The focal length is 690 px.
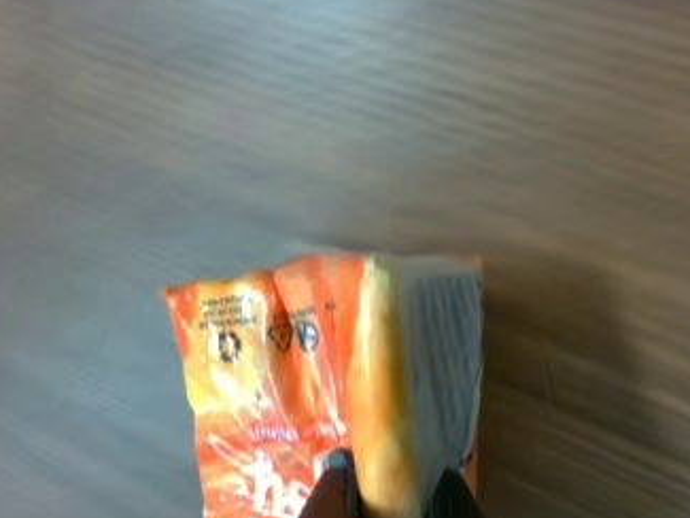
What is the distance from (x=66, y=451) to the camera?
0.181 m

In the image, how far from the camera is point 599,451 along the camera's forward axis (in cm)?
11.8

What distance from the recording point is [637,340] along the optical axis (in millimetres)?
111

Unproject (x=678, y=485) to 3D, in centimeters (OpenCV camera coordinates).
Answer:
(5.6, 3.8, 11.3)

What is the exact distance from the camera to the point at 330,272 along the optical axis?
0.362 feet

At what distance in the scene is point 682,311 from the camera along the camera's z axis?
4.22 inches

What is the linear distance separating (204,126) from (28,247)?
62mm

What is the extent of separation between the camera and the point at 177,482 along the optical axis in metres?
0.166

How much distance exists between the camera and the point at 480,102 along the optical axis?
0.116 m

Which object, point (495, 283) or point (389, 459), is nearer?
point (389, 459)

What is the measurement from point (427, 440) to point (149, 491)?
0.106 metres

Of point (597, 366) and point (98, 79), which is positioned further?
point (98, 79)

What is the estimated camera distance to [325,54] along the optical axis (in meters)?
0.127

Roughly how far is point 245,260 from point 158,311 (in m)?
0.028

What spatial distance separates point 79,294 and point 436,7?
4.21 inches

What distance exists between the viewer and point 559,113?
110 mm

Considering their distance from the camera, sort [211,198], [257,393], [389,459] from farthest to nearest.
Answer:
[211,198] > [257,393] > [389,459]

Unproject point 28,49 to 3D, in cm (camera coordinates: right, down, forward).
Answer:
(-7.1, -4.8, 16.1)

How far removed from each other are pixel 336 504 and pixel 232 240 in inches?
2.97

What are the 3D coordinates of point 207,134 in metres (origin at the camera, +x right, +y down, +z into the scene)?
(-0.028, -0.025, 0.143)

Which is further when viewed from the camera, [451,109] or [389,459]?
[451,109]

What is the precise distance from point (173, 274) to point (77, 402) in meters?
0.048

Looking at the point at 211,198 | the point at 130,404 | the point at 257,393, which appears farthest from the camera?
the point at 130,404
